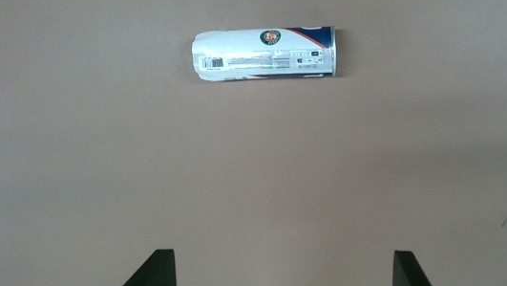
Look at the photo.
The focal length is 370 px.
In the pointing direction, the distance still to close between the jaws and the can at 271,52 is 0.381 meters.
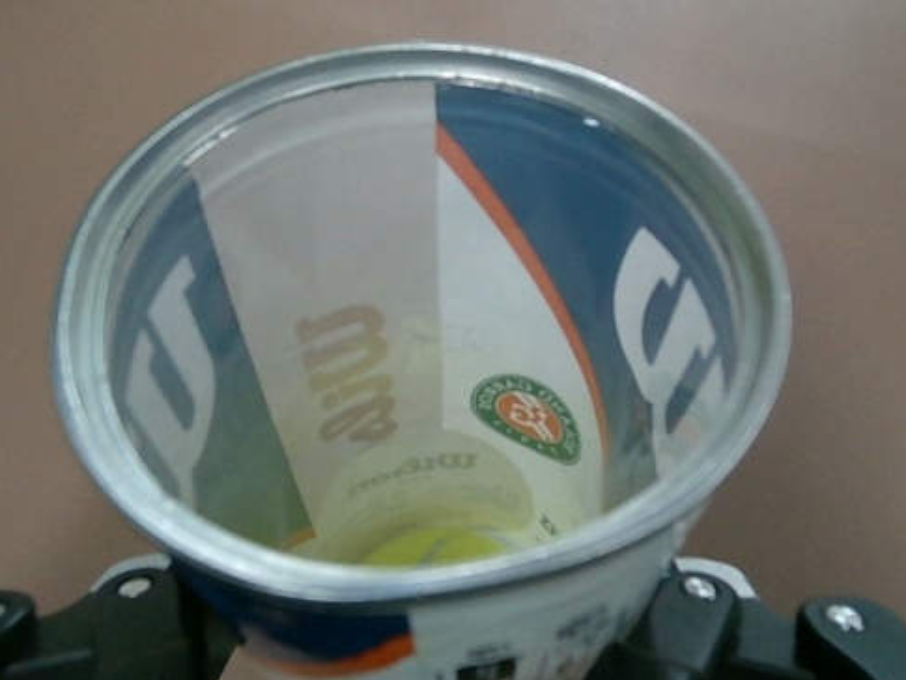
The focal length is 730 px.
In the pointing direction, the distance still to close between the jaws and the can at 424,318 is 0.009 meters.
